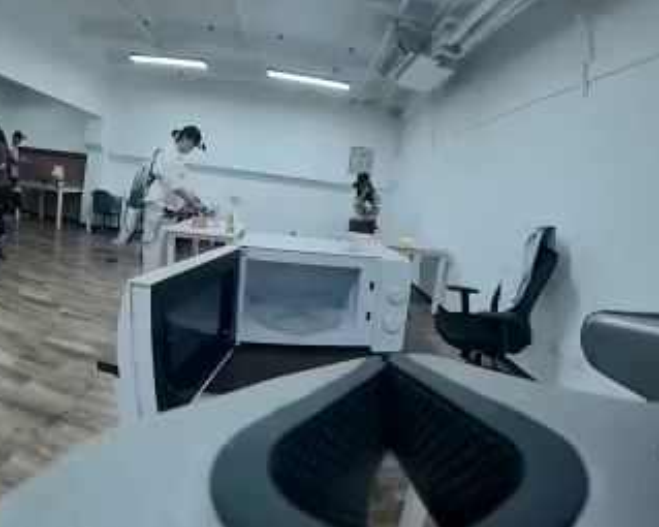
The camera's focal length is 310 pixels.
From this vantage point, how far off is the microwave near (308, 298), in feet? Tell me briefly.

In this image, the depth of the microwave near (308, 298) is roughly 3.5 feet.

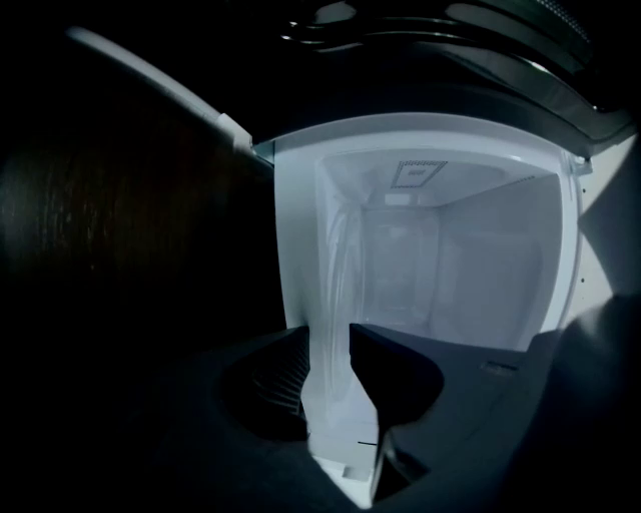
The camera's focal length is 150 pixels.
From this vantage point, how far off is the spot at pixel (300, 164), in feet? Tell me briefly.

In this image, the depth of the spot at pixel (300, 164) is roughly 0.3 feet.

